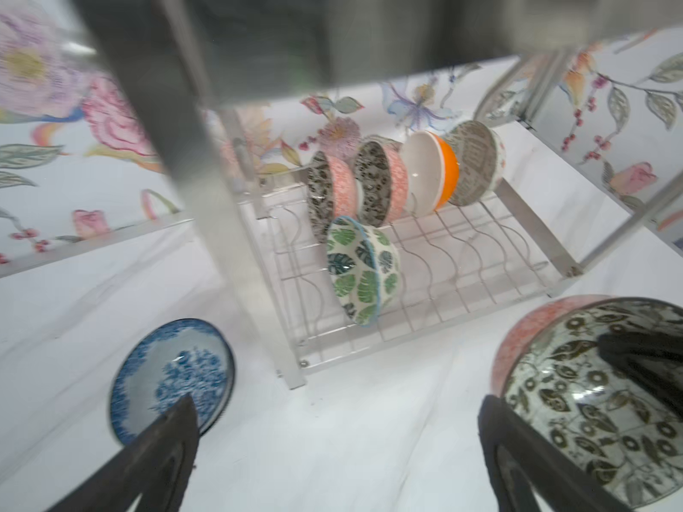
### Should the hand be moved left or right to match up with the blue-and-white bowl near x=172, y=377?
Left.

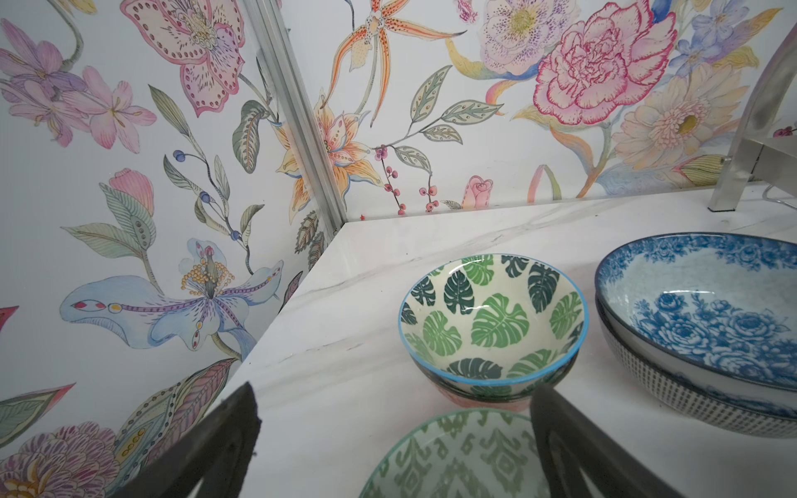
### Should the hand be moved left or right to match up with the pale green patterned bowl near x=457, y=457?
Right.

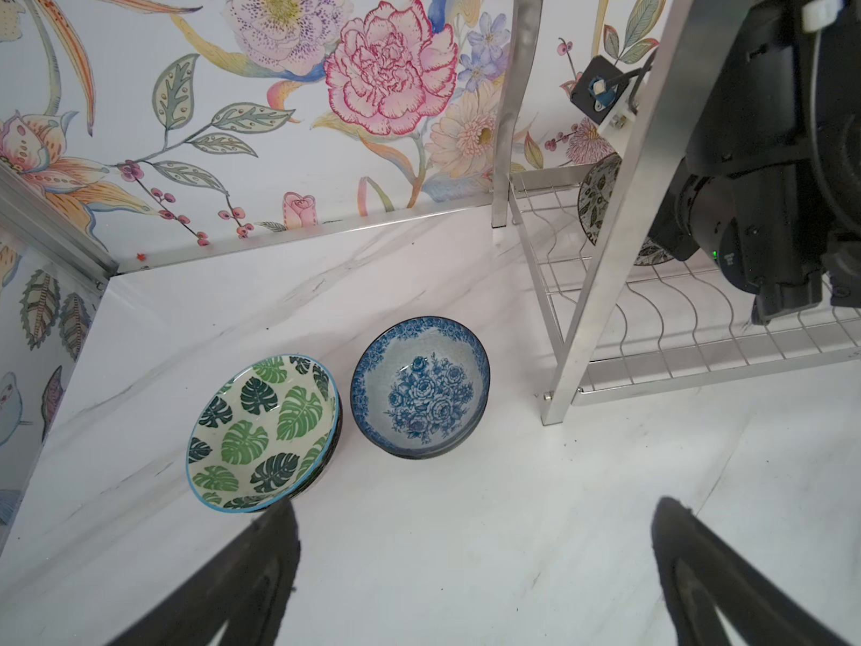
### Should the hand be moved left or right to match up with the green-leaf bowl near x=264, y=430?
Left.

